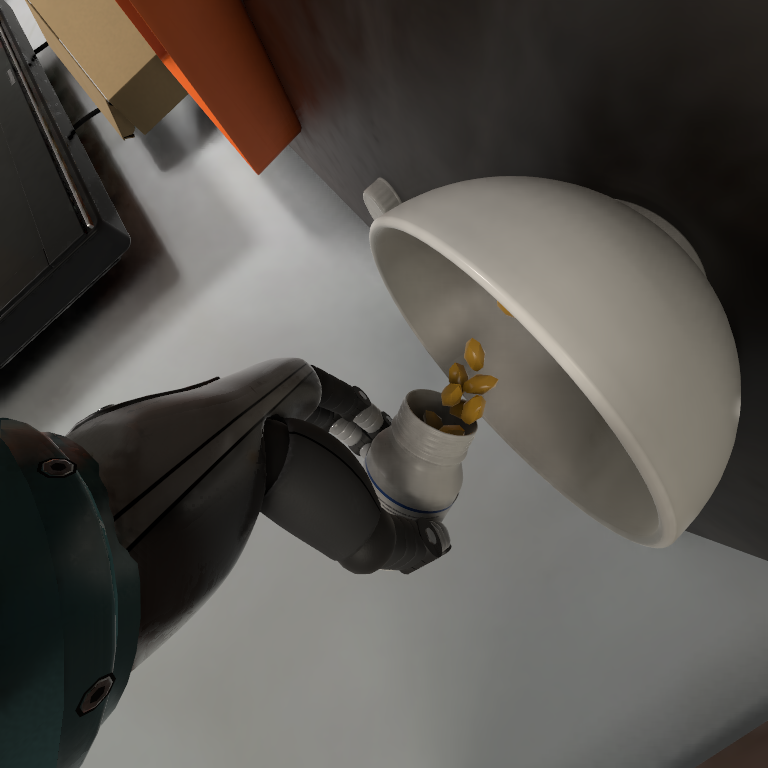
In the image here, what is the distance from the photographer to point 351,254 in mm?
408

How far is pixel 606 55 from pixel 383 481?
6.14 inches

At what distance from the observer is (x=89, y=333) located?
1.676 feet

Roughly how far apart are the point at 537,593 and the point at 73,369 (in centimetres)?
75.1

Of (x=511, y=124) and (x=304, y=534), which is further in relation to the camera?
(x=511, y=124)

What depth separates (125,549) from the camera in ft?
0.147

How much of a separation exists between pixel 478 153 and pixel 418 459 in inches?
5.68

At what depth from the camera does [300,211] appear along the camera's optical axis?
0.448 m

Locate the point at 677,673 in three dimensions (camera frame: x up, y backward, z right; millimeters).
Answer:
(-238, -239, 242)

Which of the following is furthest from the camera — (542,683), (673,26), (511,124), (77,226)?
(77,226)

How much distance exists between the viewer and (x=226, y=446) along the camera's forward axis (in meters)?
0.064

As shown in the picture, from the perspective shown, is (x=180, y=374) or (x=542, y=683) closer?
(x=542, y=683)

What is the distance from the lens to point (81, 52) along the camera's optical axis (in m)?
0.447

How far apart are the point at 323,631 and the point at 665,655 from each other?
1.022ft

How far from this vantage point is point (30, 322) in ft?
1.343

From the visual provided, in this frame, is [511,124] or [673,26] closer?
[673,26]

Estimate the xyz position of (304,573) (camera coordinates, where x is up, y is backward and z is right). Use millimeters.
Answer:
(-216, -331, -91)

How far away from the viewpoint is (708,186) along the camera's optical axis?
0.076m

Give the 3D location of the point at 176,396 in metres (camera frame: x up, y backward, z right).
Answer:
(-0.003, -0.070, -0.050)

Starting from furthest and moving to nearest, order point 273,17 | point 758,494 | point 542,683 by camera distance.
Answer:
1. point 542,683
2. point 273,17
3. point 758,494

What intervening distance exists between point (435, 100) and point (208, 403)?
165mm

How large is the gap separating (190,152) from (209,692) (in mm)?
833

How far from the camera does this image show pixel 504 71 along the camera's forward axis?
0.099 metres
